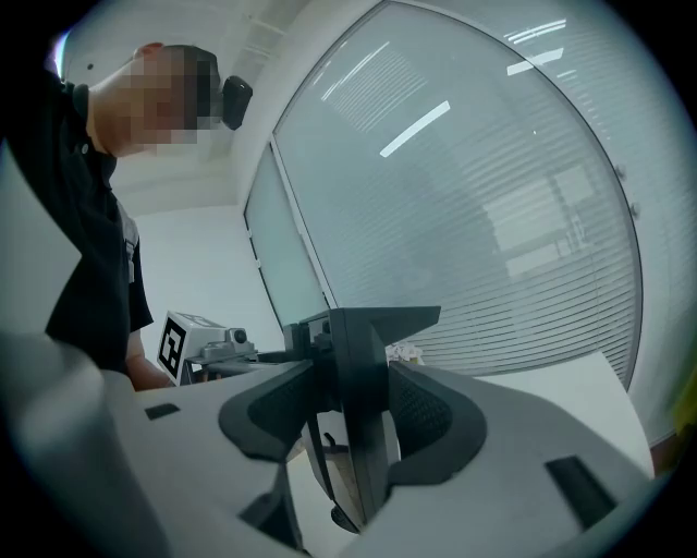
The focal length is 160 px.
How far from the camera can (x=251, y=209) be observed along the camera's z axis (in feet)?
4.439

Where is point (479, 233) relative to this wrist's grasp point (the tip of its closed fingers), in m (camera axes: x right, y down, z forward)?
(0.349, -0.173, 0.258)

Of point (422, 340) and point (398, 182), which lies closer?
point (398, 182)

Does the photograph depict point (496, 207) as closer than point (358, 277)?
Yes

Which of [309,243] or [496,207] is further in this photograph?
[309,243]

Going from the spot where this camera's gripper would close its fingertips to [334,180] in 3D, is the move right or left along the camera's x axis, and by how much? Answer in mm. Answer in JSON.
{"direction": "left", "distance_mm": 60}

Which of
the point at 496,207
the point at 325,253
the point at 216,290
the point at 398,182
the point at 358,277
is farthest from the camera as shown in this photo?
the point at 216,290

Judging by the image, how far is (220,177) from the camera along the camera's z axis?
4.972 feet

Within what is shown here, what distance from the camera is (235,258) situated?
1.380 meters

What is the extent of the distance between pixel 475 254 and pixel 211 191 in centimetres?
235.4

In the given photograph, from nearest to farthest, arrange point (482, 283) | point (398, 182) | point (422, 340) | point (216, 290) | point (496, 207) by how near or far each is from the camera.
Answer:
point (496, 207) → point (482, 283) → point (398, 182) → point (422, 340) → point (216, 290)

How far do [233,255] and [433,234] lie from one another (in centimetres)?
165.3

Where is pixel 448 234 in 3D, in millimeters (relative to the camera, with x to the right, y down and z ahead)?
(278, -126, 423)

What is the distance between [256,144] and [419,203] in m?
1.429

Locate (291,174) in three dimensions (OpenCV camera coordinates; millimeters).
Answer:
(-337, -590, 816)

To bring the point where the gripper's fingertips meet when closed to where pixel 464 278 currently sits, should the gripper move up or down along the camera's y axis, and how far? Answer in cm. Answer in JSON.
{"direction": "up", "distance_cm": 5.4}

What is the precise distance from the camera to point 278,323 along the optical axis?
1.454 metres

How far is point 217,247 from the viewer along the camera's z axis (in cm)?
128.8

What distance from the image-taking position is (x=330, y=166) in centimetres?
63.1

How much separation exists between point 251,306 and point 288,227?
882mm

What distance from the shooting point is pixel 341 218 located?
662 mm

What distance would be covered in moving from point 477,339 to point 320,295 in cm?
69.8

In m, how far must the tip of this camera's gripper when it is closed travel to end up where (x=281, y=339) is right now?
1.551

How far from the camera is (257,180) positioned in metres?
1.126

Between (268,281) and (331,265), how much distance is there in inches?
35.89

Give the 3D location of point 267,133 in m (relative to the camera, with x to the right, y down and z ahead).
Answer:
(-0.597, -1.042, 0.878)

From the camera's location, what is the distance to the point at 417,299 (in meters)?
0.535
